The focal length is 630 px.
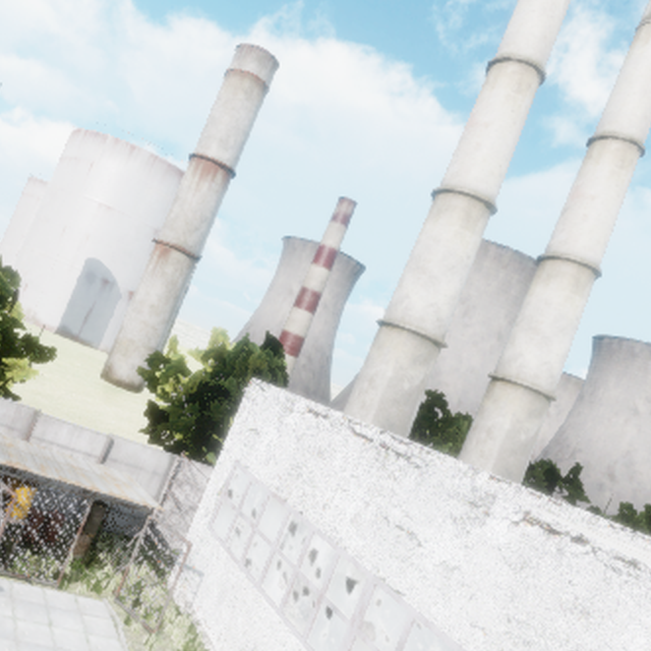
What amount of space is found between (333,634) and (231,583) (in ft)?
24.5

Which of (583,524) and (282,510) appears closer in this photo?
(282,510)

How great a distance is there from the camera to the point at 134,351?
2683 inches

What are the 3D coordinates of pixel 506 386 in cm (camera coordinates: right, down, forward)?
(793, 280, 3086)

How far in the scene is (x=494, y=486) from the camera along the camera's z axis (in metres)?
28.9

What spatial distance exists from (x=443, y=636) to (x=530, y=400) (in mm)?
19297

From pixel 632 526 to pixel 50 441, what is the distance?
39.8m

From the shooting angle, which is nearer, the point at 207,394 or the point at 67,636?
the point at 67,636

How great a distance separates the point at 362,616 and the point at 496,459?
17178mm

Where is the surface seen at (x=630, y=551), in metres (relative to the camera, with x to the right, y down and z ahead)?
(11.40, 8.74, 27.05)

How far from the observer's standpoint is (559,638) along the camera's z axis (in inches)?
430

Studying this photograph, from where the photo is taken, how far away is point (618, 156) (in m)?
31.9

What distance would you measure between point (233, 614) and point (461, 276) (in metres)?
16.3

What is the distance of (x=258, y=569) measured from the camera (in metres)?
23.4

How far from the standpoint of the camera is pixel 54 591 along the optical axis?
57.7 feet

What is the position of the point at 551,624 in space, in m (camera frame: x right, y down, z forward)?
(3.52, 4.84, 11.11)

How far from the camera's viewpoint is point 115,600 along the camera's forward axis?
1865 cm

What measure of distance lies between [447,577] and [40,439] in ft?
52.0

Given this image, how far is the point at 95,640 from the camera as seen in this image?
1616 centimetres

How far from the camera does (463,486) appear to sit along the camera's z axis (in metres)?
13.5

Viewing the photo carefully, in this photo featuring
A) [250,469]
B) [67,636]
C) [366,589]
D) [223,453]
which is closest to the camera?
[366,589]

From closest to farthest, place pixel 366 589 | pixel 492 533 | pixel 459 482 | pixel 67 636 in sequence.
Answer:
pixel 492 533, pixel 459 482, pixel 366 589, pixel 67 636

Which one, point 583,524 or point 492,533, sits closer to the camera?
point 492,533
